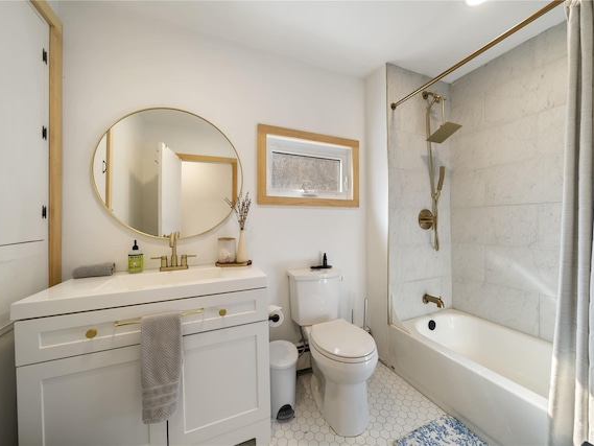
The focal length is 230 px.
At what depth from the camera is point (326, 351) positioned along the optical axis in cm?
123

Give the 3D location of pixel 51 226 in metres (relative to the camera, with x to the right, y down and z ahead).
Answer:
(-1.25, 0.02, 1.20)

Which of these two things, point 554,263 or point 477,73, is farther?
point 477,73

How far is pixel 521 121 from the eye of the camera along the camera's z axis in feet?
5.21

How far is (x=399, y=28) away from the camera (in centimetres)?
145

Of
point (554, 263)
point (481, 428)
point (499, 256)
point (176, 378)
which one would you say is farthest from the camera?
point (499, 256)

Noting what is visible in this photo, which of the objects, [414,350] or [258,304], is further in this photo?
[414,350]

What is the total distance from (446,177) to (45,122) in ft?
9.12

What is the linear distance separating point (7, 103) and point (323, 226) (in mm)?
1722

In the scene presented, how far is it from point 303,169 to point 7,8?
156 centimetres

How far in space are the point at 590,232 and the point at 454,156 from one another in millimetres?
1422

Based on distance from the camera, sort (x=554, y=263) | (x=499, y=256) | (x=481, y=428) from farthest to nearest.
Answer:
(x=499, y=256), (x=554, y=263), (x=481, y=428)

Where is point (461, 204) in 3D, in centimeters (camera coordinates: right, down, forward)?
(147, -17, 196)

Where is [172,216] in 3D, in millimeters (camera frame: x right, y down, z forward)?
(-775, -39, 1453)

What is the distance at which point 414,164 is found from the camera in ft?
6.19

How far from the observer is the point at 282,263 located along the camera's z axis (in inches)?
67.3

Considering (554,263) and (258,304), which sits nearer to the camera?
(258,304)

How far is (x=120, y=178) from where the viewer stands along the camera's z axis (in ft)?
4.45

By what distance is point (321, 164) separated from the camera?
6.15ft

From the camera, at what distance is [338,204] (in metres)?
1.87

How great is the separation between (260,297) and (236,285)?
14cm

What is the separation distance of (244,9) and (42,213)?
5.06ft

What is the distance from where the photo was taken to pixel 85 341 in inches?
35.5
